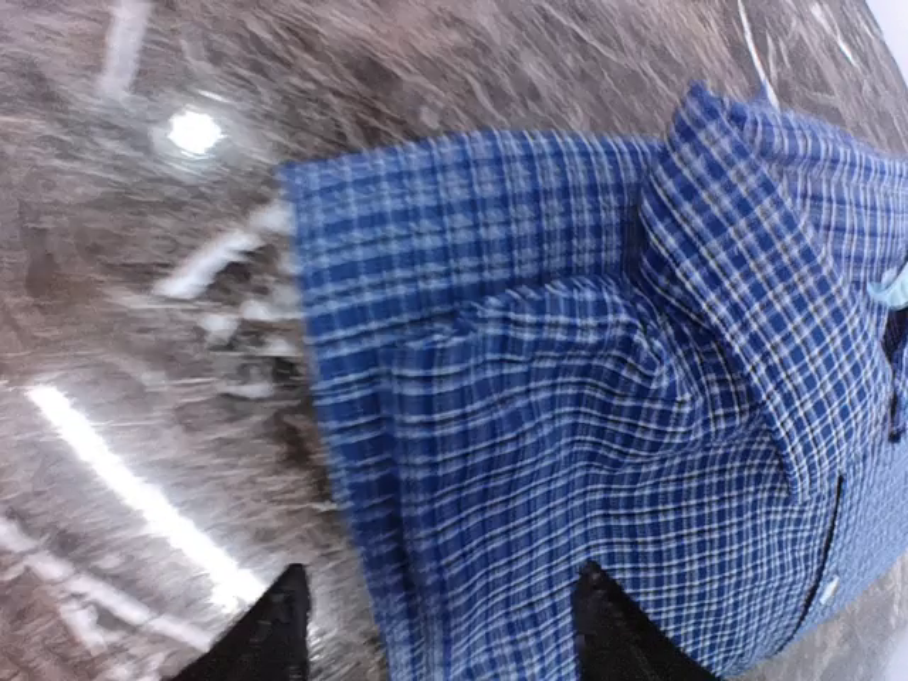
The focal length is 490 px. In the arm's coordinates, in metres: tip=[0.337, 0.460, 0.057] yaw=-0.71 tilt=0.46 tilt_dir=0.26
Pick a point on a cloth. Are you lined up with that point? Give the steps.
Cloth: at (600, 348)
Going straight down, the gripper lands at: (433, 569)
Offset right in the image: about 0.036 m
Offset up in the image: about 0.049 m
Image right, in the arm's axes = (cos(yaw), sin(yaw)) = (cos(-0.71), sin(-0.71)) = (0.758, -0.652)
Image up, in the arm's axes = (-sin(yaw), cos(yaw)) = (0.652, 0.758)
Move = offset right * image right + offset up * image up = 0.036 * (0.758, -0.652) + 0.049 * (0.652, 0.758) = (0.059, 0.014) m
New position = tip + move = (0.337, 0.460) + (0.059, 0.014) = (0.396, 0.474) m
Distance to move = sqrt(0.059^2 + 0.014^2) = 0.061 m
Lined up (within 0.02 m)? 0.061 >= 0.02, so no
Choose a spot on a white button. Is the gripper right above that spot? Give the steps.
White button: at (833, 585)
Going straight down, the gripper lands at: (433, 569)
Offset right in the image: about 0.155 m
Offset up in the image: about -0.047 m
Image right, in the arm's axes = (cos(yaw), sin(yaw)) = (cos(-0.71), sin(-0.71)) = (0.758, -0.652)
Image up, in the arm's axes = (-sin(yaw), cos(yaw)) = (0.652, 0.758)
Move = offset right * image right + offset up * image up = 0.155 * (0.758, -0.652) + (-0.047) * (0.652, 0.758) = (0.087, -0.137) m
New position = tip + move = (0.337, 0.460) + (0.087, -0.137) = (0.424, 0.323) m
Distance to move = sqrt(0.087^2 + (-0.137)^2) = 0.162 m
Lined up (within 0.02 m)? 0.162 >= 0.02, so no
